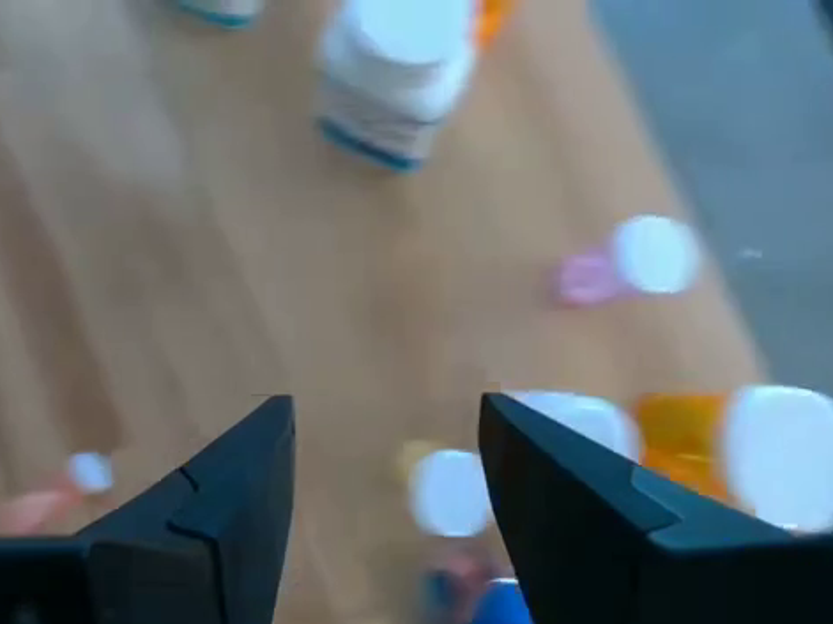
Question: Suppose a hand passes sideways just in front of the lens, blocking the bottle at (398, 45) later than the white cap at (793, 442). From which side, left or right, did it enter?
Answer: right

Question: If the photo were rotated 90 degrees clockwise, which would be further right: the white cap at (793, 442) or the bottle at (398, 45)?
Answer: the bottle

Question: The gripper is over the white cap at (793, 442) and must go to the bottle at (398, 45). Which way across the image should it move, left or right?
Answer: left

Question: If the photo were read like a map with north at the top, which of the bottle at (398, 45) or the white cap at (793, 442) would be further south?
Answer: the white cap

